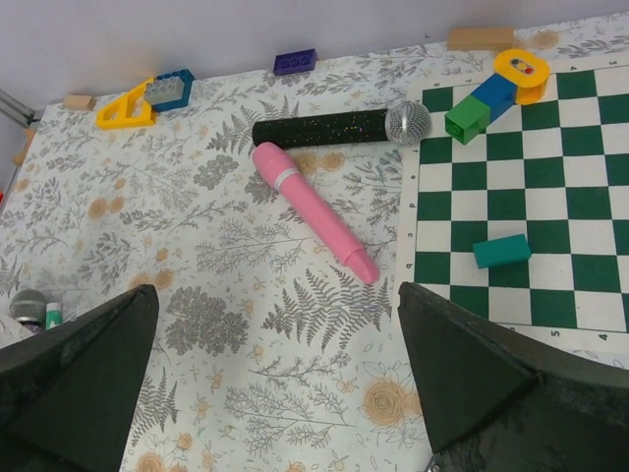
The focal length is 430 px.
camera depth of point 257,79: 67.1 cm
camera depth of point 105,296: 60.0 cm
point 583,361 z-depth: 8.5 cm
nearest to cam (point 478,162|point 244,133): point 478,162
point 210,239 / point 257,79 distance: 27.5 cm
